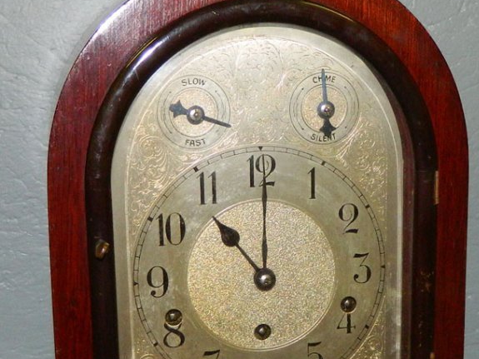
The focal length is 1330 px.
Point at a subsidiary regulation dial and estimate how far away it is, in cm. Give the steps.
Position in the image: (194, 112)
Opposite edges: (177, 77), (210, 146)
Apparent span = sqrt((210 - 177)^2 + (146 - 77)^2) = 76 px
Physical span: about 4.0 cm
Distance from the camera = focal length * physical span / apparent span = 1330 * 4.0 / 76 = 70.0 cm
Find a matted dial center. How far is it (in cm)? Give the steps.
Position in the image: (277, 281)
Opposite edges: (197, 316), (326, 237)
Apparent span = sqrt((326 - 197)^2 + (316 - 237)^2) = 151 px
Physical span: about 8.3 cm
Distance from the camera = focal length * physical span / apparent span = 1330 * 8.3 / 151 = 73.1 cm
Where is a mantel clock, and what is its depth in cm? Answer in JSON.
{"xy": [252, 303], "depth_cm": 73.8}
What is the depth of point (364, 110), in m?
0.727
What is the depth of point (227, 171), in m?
0.718
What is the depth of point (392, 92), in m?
0.723
